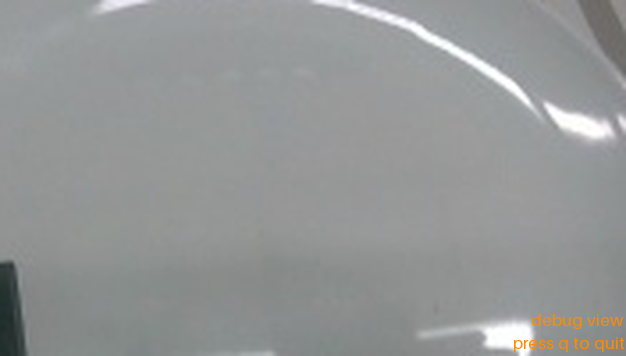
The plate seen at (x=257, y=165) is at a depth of 195 mm.
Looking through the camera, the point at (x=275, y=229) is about 185 mm away.
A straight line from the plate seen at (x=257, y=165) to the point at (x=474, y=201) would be 55 mm long.
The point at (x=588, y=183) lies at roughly 194 mm from the camera.
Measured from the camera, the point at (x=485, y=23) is 217 mm away.
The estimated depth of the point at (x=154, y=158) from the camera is 192 mm.
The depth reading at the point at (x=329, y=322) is 172 mm.
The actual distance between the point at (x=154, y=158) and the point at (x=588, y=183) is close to 108 mm.
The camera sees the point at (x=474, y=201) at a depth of 194 mm.
